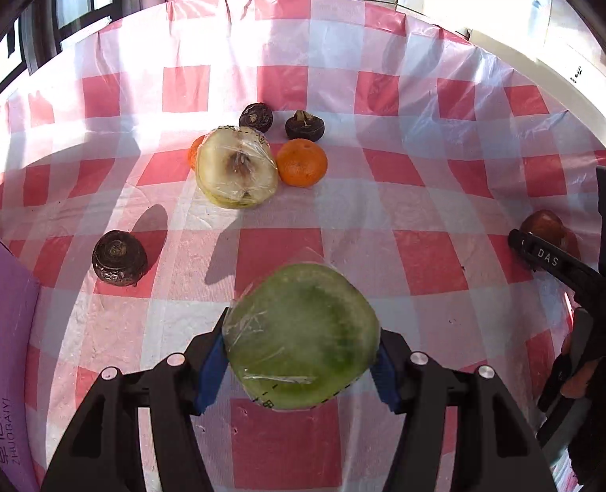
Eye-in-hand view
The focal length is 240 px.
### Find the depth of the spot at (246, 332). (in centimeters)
In camera coordinates, the spot at (246, 332) has a depth of 8.8 centimeters.

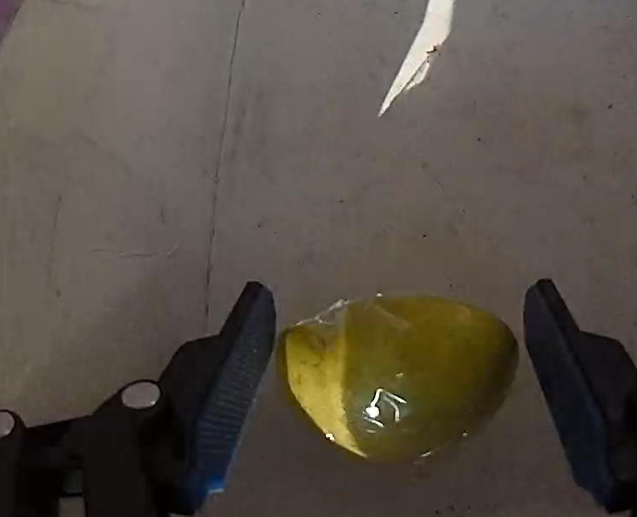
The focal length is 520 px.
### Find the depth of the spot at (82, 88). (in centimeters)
In camera coordinates, the spot at (82, 88) has a depth of 9.6 centimeters.

